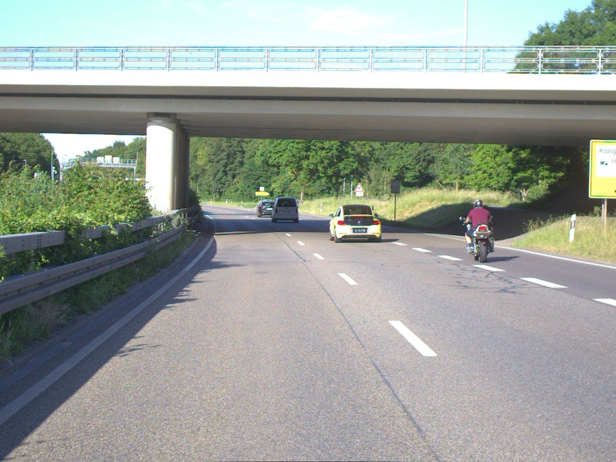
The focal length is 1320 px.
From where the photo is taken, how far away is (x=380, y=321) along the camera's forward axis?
17.0 m

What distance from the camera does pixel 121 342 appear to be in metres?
14.3

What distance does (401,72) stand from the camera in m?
50.5

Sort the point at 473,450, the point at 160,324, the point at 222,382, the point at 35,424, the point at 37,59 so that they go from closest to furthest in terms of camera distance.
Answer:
1. the point at 473,450
2. the point at 35,424
3. the point at 222,382
4. the point at 160,324
5. the point at 37,59

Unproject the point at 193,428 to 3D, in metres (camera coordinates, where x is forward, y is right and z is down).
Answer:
(8.92, -0.78, 1.33)

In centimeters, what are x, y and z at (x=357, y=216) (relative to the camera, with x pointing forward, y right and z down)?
(5018, 188, -57)

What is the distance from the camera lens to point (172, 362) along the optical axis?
12.6m

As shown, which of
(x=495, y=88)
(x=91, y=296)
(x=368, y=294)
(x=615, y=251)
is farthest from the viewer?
(x=495, y=88)

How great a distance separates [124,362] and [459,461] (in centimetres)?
548

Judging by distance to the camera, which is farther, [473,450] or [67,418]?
[67,418]

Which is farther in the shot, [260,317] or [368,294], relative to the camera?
[368,294]

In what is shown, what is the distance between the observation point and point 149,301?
20.3m

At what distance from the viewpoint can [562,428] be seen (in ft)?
29.6

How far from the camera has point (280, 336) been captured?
49.2ft

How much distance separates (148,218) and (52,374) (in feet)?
53.4

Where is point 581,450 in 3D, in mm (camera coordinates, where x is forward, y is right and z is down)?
(8122, 1683, 1341)

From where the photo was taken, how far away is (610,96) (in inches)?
1958

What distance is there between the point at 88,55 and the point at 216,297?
36.5m

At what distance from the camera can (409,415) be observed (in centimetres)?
949

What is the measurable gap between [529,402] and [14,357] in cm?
479

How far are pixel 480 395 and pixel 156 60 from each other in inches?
1788

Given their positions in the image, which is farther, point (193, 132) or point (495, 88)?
point (193, 132)

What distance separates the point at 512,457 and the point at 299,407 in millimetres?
2284
